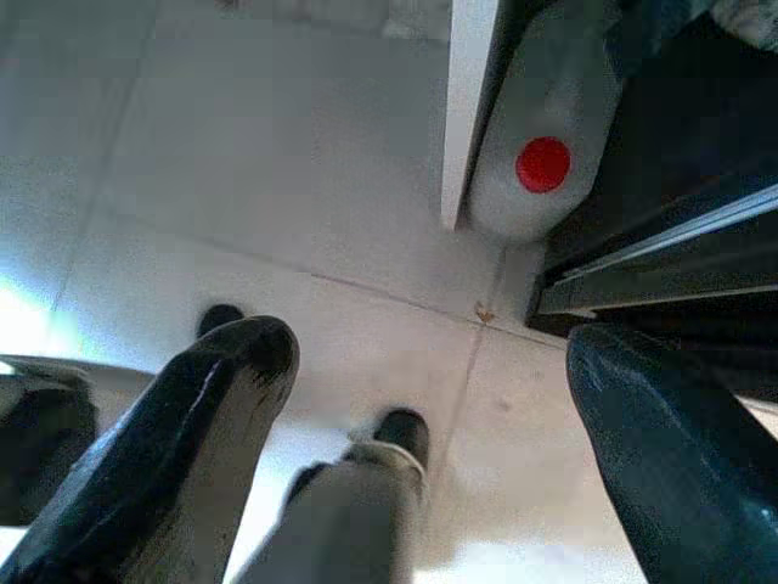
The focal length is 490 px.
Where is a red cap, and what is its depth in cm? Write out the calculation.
Location: (542, 163)
Edge pixels: (529, 191), (556, 138)
Apparent span = √((556 − 529)² + (191 − 138)²) = 59 px
Actual span ≈ 5.5 cm
Distance from the camera = focal length × actual span ÷ apparent span = 490 × 5.5 ÷ 59 = 45.7 cm
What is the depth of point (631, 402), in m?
0.077
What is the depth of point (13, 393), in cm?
31.1
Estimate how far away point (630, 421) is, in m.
0.077
